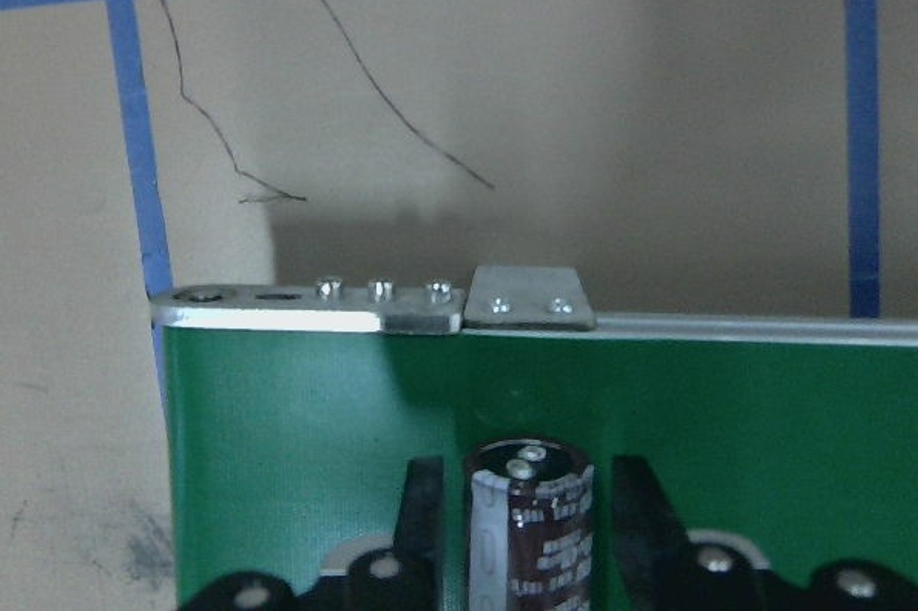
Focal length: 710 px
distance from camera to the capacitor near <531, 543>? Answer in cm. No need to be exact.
15 cm

